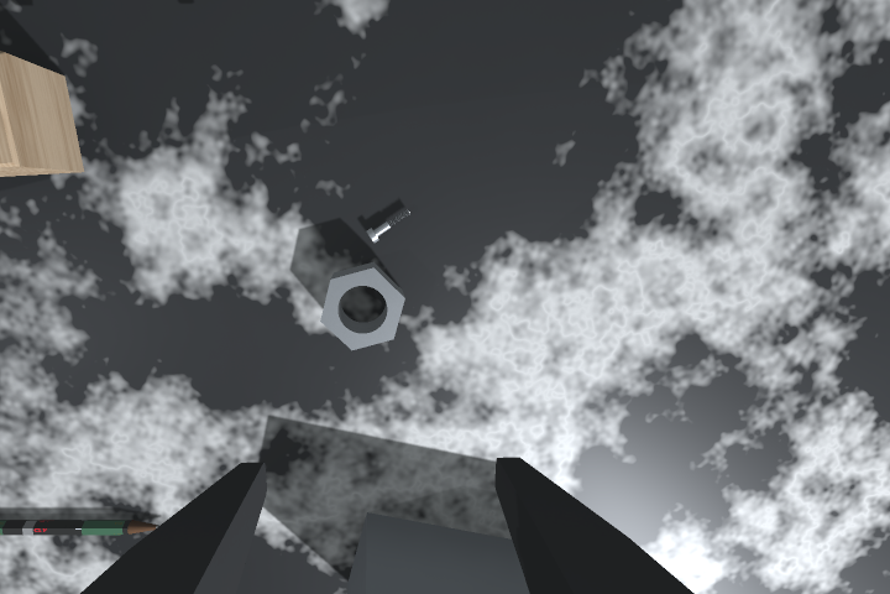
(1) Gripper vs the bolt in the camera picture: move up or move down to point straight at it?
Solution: up
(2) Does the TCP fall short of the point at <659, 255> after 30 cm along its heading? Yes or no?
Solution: no
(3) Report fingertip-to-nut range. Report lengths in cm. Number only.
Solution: 11.8
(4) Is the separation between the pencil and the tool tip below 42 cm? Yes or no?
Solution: yes
